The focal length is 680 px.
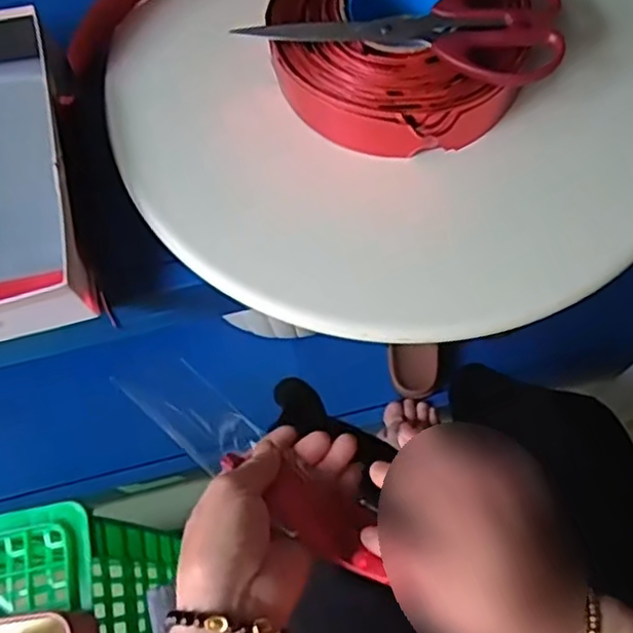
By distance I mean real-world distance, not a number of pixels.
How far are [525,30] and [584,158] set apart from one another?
0.089 m

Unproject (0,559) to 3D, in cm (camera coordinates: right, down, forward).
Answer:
(-28.0, 21.7, 63.8)

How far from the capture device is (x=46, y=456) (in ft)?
3.021

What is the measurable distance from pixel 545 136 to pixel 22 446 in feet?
2.498

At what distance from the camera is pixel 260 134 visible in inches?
18.46

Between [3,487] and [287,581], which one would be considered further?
[3,487]

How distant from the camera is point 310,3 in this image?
449 mm

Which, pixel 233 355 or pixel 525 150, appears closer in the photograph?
pixel 525 150

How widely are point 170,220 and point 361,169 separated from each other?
0.421ft

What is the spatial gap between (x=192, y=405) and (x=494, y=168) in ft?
2.055

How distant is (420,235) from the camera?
1.442 feet

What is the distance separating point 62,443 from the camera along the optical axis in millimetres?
915

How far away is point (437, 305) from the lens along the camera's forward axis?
423mm

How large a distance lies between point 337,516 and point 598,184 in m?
0.262

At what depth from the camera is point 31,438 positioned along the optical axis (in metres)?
0.913

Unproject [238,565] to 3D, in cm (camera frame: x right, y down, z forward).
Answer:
(-3.6, 11.8, 32.9)

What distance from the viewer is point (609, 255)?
0.416 meters

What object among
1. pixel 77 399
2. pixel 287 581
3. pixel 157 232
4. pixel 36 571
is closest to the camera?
pixel 287 581

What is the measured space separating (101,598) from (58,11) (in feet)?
1.673

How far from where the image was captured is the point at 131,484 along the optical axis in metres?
0.948

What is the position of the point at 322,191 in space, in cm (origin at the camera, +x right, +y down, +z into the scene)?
(0.4, -8.3, 45.5)

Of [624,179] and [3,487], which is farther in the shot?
[3,487]

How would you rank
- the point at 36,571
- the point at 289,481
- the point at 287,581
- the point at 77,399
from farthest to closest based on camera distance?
the point at 77,399, the point at 36,571, the point at 289,481, the point at 287,581
